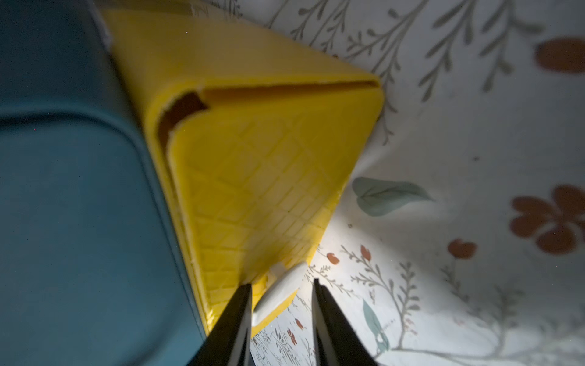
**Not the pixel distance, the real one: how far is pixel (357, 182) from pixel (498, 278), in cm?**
about 5.4 cm

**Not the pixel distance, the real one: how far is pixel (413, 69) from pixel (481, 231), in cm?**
about 5.2 cm

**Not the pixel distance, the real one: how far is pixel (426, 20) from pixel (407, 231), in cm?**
about 6.8 cm

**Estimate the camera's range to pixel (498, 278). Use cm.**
about 6.4 cm

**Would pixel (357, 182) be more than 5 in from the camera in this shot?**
nope

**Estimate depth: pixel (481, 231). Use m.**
about 0.064 m

